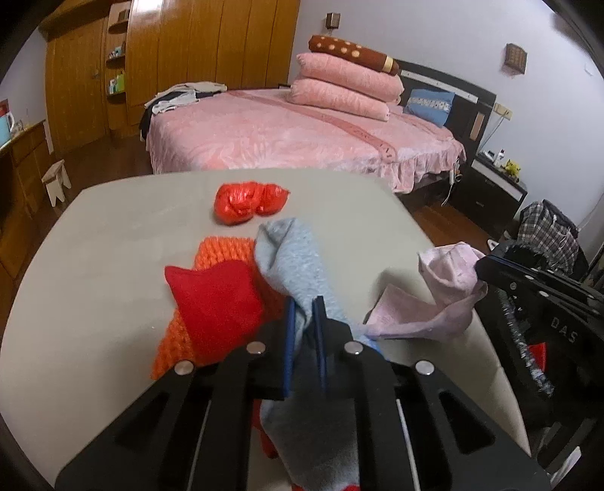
Q1. What distance is there between the surface at 183,155 and the surface at 194,64? Round it.
A1. 266 centimetres

Q2. The surface at 210,76 and the surface at 369,180: which of them is farther from the lens?
A2. the surface at 210,76

Q3. Which would the camera see as farther away: the surface at 347,360 or the surface at 452,136?
A3. the surface at 452,136

Q4. I'd like the distance from the camera to the surface at 183,155. Round it.
A4. 55 centimetres

Q5. Of the surface at 400,89 and the surface at 194,64, which is a longer way from the camera?
A5. the surface at 194,64

